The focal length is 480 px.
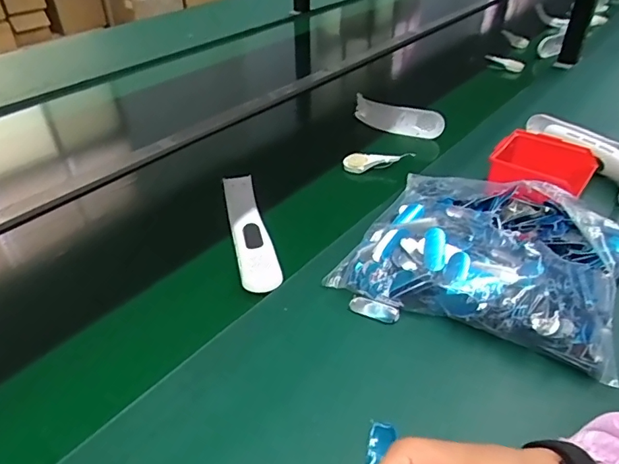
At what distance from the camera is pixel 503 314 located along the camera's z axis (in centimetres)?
50.8

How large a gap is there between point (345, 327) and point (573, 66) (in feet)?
3.47

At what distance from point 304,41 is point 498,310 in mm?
1371

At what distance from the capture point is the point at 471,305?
52.2 cm

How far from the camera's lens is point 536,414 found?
1.578ft

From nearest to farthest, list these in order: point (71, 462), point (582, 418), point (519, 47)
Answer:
point (71, 462), point (582, 418), point (519, 47)

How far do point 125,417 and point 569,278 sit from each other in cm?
47.5

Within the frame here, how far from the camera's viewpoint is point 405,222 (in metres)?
0.63

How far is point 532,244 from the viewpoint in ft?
1.73

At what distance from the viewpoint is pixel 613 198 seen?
2.358ft

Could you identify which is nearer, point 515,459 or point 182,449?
point 515,459

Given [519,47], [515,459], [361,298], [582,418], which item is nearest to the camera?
[515,459]

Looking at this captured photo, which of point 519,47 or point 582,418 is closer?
point 582,418

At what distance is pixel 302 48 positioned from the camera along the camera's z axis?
1.58m

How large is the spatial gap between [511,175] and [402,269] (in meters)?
0.28

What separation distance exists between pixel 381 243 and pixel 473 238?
109 millimetres

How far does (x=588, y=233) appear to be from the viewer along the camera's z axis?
23.23 inches

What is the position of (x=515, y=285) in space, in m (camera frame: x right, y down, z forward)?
(0.220, 0.057, 0.516)

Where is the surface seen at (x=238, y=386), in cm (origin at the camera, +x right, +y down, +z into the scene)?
(-7.3, 15.9, 49.7)

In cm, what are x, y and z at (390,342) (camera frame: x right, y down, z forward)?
(8.9, 12.1, 53.1)

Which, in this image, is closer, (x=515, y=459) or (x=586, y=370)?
(x=515, y=459)

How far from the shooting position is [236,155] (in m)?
1.85

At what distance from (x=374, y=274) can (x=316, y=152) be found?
1.20 meters
